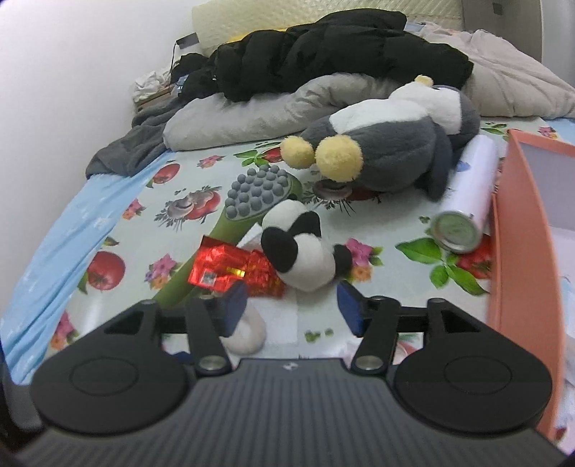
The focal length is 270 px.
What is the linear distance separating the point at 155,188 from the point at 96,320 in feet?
0.952

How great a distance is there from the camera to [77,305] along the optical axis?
26.8 centimetres

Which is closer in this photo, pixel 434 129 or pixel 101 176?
pixel 434 129

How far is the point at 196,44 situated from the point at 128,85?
581mm

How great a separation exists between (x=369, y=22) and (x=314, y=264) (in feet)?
2.396

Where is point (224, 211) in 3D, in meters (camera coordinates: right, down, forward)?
(-0.087, -0.016, 0.339)

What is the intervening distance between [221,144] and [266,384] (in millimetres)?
565

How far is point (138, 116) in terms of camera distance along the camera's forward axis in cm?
82.3

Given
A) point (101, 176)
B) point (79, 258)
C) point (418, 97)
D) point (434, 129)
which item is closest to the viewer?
point (434, 129)

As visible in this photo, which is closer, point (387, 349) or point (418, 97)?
point (387, 349)

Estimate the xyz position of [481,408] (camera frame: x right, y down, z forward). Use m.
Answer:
(0.042, 0.041, 0.037)

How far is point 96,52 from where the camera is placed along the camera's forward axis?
102.8 cm

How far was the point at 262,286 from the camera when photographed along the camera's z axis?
256 millimetres

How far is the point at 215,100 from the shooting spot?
2.084 ft

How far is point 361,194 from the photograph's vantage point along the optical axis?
35.3 centimetres

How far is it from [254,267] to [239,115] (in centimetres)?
40.9

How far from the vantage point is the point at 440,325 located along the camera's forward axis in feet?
0.245

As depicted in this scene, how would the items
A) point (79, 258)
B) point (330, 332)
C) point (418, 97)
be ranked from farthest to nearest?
1. point (79, 258)
2. point (418, 97)
3. point (330, 332)

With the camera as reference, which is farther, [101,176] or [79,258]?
[101,176]

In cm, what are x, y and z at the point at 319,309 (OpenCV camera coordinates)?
(2.7, 8.3, 24.7)

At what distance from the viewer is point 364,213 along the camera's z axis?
0.326 meters

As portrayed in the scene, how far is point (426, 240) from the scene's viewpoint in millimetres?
274

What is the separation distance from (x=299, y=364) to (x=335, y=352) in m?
0.173
